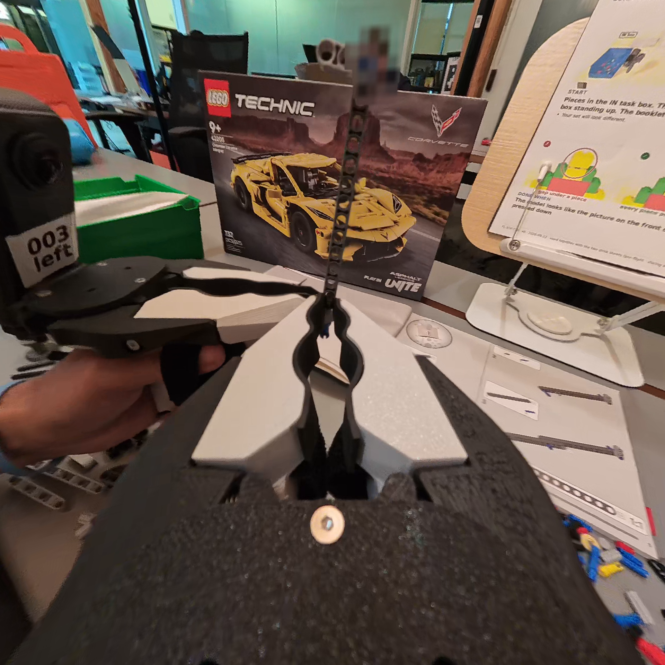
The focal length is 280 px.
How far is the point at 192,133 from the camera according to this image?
3.117 ft

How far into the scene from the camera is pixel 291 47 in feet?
11.755

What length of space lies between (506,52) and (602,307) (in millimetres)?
2589

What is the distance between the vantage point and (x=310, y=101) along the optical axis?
360 millimetres

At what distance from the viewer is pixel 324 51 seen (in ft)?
0.489

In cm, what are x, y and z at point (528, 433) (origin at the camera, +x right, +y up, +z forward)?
(20.3, -10.5, 28.9)

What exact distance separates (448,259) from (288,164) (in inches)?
74.56

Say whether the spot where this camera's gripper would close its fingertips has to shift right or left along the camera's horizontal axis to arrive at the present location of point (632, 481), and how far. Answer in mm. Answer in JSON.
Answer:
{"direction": "right", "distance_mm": 278}

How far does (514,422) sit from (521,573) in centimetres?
30.9

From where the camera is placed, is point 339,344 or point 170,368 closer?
point 170,368

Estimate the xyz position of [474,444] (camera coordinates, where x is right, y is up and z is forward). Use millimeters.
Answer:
(34, -27, 67)

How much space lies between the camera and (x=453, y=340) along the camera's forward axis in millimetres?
393

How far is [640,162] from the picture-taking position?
0.281 m

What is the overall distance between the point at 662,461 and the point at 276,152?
0.585 metres

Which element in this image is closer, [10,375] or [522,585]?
[522,585]

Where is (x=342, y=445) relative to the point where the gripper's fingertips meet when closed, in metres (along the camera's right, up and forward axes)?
(0.010, -0.121, 0.108)

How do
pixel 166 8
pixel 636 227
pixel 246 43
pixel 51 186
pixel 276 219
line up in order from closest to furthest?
1. pixel 51 186
2. pixel 636 227
3. pixel 276 219
4. pixel 246 43
5. pixel 166 8

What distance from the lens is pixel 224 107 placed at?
1.305ft

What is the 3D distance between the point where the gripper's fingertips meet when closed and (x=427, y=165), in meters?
0.310

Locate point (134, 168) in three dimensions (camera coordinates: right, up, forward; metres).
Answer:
(-0.658, 0.545, 0.929)

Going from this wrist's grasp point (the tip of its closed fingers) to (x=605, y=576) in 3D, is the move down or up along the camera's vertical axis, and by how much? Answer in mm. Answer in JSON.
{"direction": "down", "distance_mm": 193}

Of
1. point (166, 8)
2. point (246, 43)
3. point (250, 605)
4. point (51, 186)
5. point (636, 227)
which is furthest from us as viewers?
point (166, 8)

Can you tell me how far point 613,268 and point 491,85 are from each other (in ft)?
11.994

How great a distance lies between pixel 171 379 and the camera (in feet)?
0.496

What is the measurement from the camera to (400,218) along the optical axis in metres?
0.403

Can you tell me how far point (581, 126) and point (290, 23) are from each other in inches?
192.51

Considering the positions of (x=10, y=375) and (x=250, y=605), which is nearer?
(x=250, y=605)
